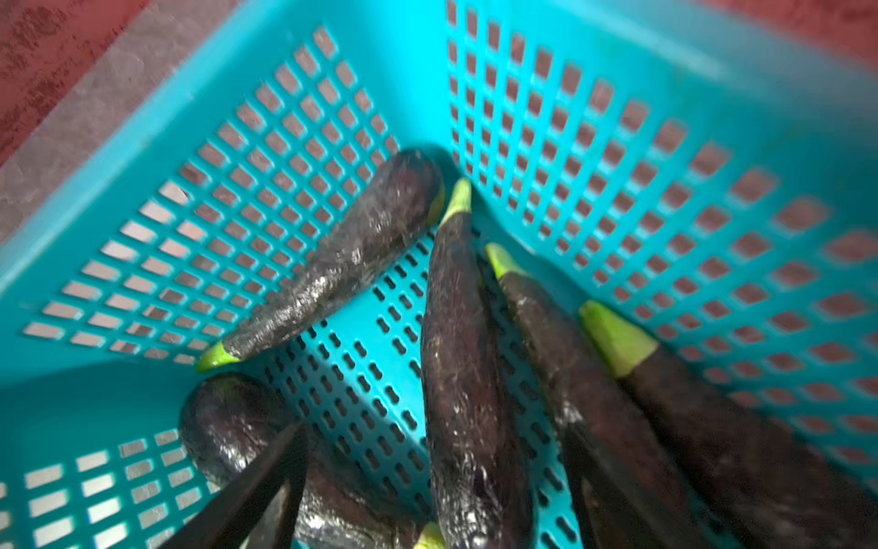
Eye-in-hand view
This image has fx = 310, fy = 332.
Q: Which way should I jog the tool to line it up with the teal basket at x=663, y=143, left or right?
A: right
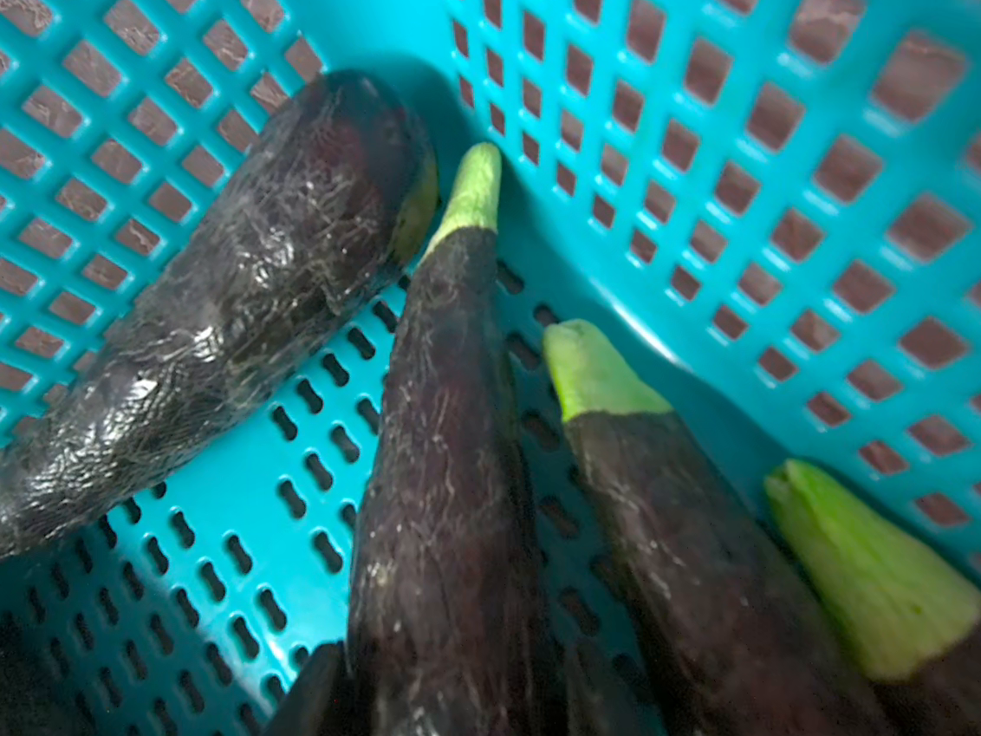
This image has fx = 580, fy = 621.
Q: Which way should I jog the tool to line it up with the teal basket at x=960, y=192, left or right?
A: right
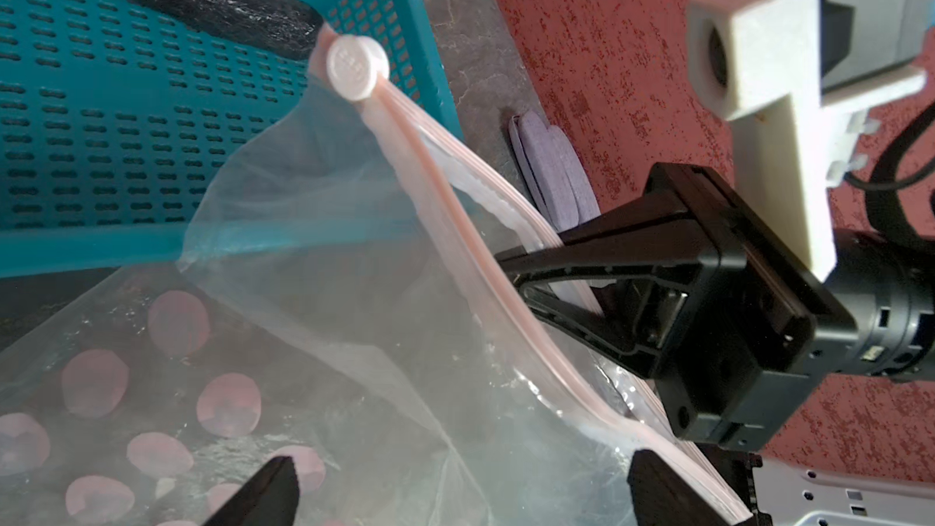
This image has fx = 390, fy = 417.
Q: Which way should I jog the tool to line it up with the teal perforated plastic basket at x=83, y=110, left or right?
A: left
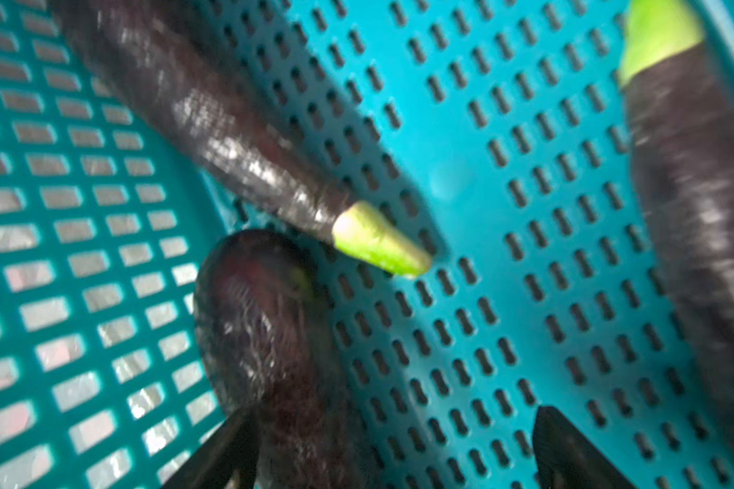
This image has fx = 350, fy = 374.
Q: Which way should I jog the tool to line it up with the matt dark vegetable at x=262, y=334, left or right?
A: left
